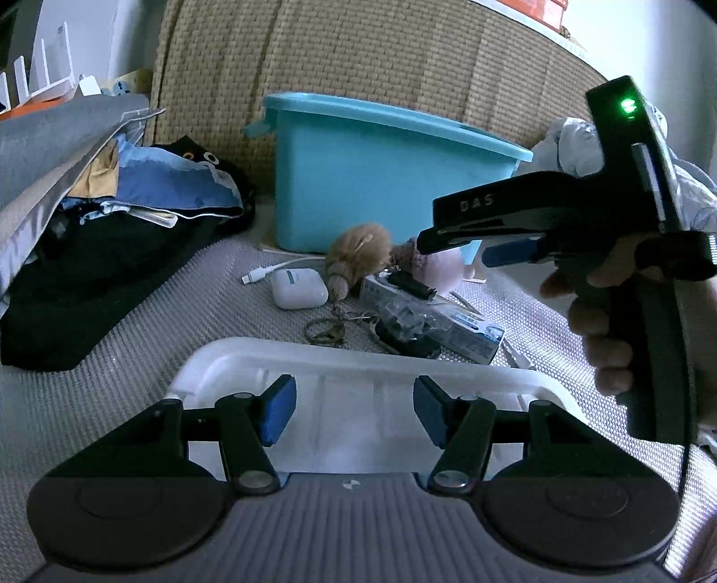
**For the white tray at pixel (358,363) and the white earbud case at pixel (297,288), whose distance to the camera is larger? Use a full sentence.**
For the white tray at pixel (358,363) versus the white earbud case at pixel (297,288), the deeper object is the white earbud case.

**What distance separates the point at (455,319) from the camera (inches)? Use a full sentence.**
Judging by eye, the point at (455,319) is 9 in from the camera.

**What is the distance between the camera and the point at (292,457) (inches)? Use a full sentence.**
The camera sees the point at (292,457) at a depth of 6 in.

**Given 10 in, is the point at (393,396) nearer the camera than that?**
yep

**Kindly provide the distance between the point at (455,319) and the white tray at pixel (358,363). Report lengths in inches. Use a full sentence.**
A straight line from the point at (455,319) to the white tray at pixel (358,363) would be 3 in long.

